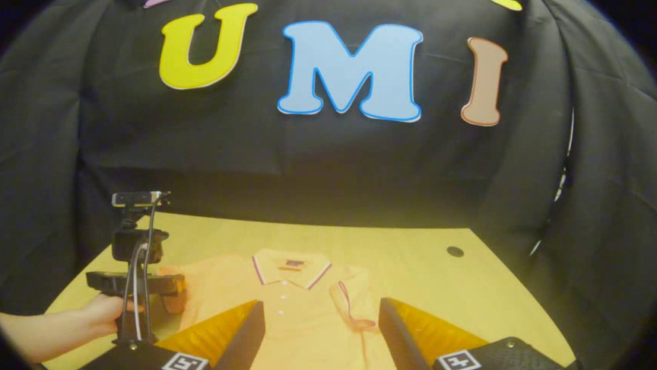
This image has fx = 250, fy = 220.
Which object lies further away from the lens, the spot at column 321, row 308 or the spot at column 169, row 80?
the spot at column 169, row 80
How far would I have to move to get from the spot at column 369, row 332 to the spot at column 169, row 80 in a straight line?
825 millimeters
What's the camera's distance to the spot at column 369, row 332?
339 millimeters
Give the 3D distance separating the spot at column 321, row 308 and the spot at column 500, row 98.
778 millimeters
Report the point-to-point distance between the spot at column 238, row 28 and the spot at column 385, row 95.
437 millimeters
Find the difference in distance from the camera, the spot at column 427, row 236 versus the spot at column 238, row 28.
210 millimeters
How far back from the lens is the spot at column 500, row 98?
538 millimeters
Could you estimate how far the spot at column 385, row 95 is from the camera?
555 millimeters
